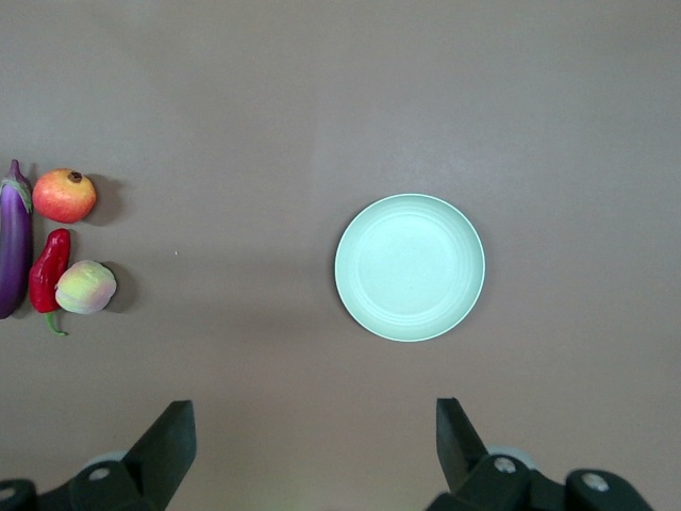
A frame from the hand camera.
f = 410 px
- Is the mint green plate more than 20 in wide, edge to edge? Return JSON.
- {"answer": false}
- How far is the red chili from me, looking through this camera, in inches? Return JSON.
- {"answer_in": 24.7}
